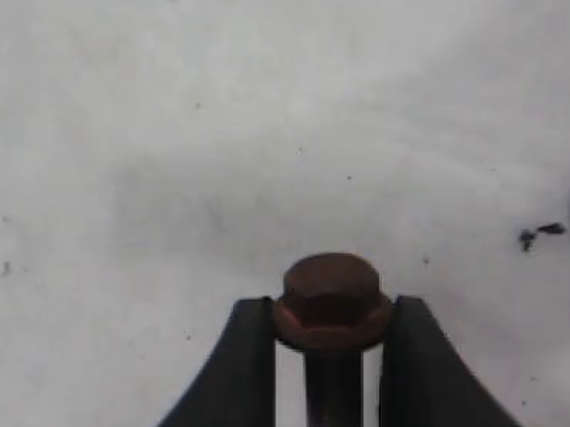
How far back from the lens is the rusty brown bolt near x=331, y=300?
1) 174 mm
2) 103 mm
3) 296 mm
2)
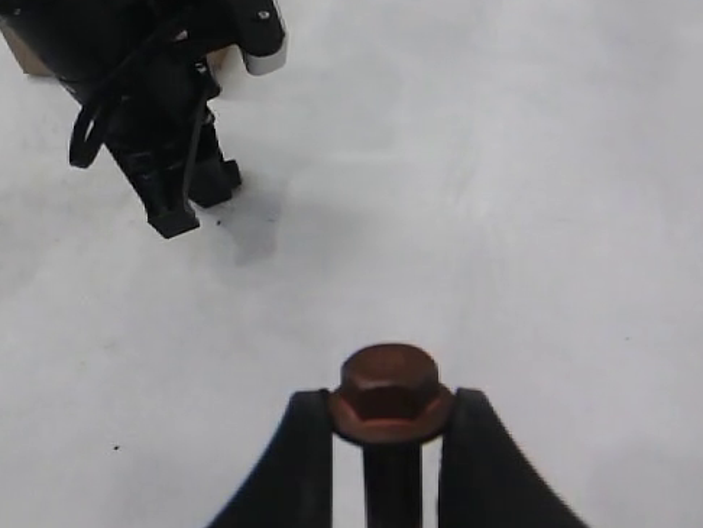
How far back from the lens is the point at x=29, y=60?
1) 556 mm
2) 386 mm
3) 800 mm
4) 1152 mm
1)
